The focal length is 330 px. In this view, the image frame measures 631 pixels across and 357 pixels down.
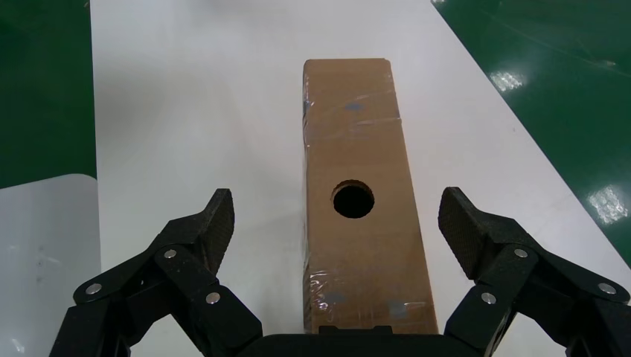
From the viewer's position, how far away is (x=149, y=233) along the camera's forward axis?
0.36 m

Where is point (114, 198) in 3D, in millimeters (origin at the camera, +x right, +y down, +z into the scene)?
(-237, 19, 377)

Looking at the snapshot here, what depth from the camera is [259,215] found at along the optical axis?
36.6cm

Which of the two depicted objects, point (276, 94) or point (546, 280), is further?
point (276, 94)

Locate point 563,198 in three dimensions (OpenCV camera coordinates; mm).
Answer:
(277, 18, 362)

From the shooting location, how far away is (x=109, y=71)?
1.507 ft

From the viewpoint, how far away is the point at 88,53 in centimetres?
48.5

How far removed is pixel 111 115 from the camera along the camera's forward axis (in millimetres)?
427

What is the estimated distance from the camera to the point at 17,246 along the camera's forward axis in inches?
14.57

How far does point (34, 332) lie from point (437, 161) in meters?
0.47

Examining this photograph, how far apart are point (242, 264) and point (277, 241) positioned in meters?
0.04

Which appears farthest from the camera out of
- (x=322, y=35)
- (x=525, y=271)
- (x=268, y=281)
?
(x=322, y=35)

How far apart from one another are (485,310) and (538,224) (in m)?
0.34

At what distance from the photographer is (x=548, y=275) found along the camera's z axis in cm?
9.6

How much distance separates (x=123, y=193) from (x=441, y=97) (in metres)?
0.41

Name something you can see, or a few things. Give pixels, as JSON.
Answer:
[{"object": "box", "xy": [361, 216]}]

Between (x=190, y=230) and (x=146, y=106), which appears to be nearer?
(x=190, y=230)

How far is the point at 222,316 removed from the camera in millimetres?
75
